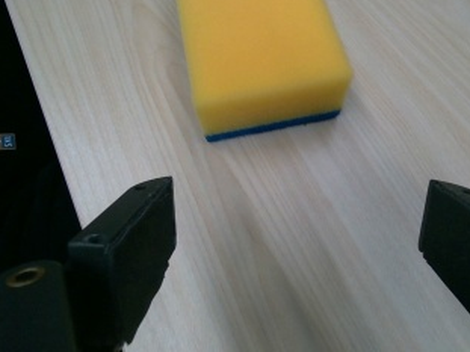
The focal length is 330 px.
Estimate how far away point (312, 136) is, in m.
0.166
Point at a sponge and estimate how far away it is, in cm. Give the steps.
Position in the image: (259, 53)
Edge pixels: (188, 66), (340, 41)
Size in pixels = sqrt((340 - 188)^2 + (66 - 41)^2) = 154 px
True size: about 6.8 cm
Depth = focal length * true size / size in pixels = 330 * 6.8 / 154 = 14.6 cm
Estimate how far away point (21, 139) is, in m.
0.276
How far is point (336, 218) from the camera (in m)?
0.151
